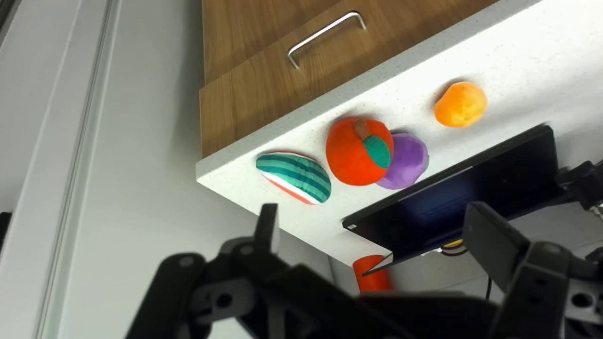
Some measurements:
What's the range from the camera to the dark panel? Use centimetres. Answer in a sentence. The distance between the camera and the dark panel comes out to 57.8 centimetres.
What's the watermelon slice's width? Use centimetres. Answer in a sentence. The span of the watermelon slice from edge to edge is 5.2 centimetres.
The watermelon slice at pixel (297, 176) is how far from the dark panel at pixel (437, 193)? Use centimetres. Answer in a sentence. The vector from the dark panel to the watermelon slice has a length of 27.6 centimetres.
